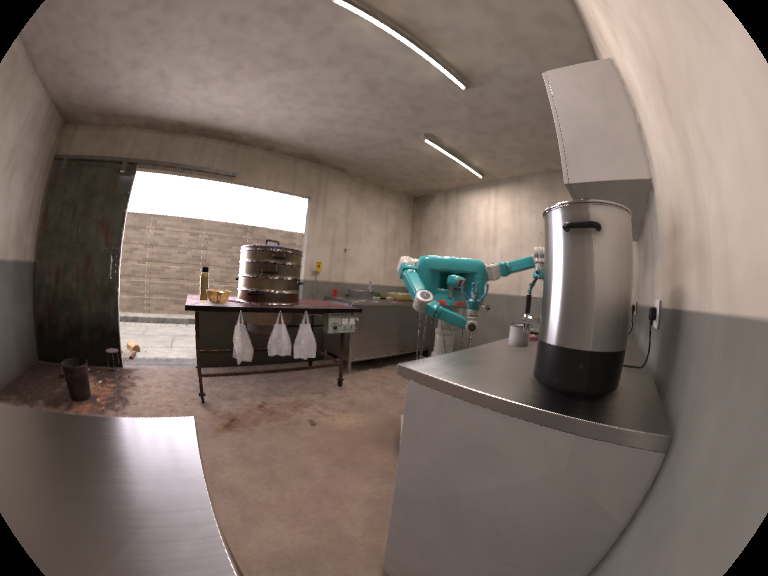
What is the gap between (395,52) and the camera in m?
1.335

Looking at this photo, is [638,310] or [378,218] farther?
[378,218]

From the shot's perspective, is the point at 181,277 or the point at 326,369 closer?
the point at 326,369

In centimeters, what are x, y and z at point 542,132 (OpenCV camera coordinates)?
(153.8, -150.9, 197.9)

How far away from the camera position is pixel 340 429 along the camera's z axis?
1807mm

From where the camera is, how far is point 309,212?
335.2cm

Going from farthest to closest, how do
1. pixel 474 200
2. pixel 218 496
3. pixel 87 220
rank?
pixel 474 200 > pixel 87 220 > pixel 218 496

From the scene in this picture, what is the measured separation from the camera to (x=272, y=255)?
7.079 ft

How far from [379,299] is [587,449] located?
3.457 metres

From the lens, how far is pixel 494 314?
3325mm

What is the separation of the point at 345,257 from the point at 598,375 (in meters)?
3.542

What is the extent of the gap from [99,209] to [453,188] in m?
4.747

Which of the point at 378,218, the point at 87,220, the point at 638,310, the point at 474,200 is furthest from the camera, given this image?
the point at 378,218

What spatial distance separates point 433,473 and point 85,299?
3.402 metres

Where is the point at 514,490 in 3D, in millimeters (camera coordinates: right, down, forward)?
(256, 398, 377)

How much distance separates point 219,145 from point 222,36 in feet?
5.588

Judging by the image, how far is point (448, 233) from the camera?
3.965m

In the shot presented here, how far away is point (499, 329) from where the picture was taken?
3253 mm

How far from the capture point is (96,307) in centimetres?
163.3

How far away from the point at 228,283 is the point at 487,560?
643.5cm

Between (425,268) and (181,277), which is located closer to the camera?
(425,268)

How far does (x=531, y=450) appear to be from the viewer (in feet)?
1.220

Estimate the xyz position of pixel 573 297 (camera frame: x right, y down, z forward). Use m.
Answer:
(0.375, 0.019, 0.439)
